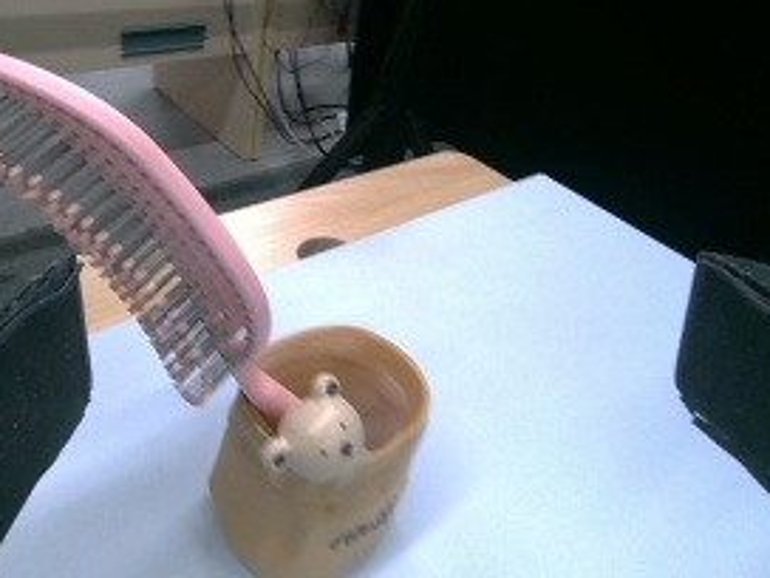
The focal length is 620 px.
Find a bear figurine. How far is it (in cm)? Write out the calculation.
Position in the image: (315, 449)
Edges: (298, 475), (345, 401)
Size in the image = sqrt((345 - 298)^2 + (475 - 401)^2) = 88 px
Physical size: about 2.7 cm
Distance = focal length * physical size / size in the image = 620 * 2.7 / 88 = 19.0 cm
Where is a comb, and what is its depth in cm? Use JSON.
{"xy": [24, 123], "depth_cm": 15.0}
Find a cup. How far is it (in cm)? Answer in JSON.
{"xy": [301, 528], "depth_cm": 22.5}
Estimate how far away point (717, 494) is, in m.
0.32
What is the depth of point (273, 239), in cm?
47.3
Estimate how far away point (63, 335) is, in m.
0.08
